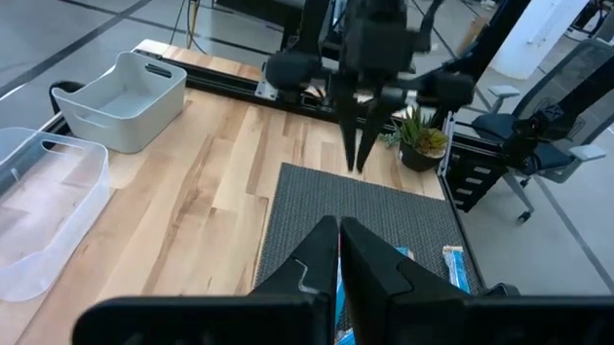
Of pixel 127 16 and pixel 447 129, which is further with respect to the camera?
pixel 127 16

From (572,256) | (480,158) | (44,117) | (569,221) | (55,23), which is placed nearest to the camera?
(480,158)

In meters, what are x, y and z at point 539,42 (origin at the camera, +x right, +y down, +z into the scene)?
(2.500, -1.399, 3.344)

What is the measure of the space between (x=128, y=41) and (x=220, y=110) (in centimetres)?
225.8

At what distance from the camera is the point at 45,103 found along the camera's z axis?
68.56 inches

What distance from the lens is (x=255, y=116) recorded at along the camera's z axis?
705 millimetres

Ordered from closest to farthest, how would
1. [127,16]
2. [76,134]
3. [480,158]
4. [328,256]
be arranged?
[328,256]
[76,134]
[480,158]
[127,16]

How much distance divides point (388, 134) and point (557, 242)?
1.875 m

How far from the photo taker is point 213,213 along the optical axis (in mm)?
495

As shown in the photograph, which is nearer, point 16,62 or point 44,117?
point 44,117

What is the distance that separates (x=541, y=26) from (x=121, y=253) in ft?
13.905

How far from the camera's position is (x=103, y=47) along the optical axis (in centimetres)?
227.3

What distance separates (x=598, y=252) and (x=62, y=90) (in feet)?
8.989

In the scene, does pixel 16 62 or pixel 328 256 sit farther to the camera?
pixel 16 62

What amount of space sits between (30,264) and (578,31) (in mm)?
4875

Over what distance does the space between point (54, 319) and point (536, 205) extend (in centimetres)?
261.0

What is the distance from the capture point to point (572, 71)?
1860 millimetres

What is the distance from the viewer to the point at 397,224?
1.878ft

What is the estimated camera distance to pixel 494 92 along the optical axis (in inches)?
79.62

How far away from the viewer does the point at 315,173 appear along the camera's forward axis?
61.7 cm

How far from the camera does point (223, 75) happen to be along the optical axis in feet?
2.509

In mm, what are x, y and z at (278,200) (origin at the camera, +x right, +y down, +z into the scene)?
(-49, 48, 547)

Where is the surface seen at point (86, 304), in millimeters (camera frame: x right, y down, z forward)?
(-254, 152, 361)
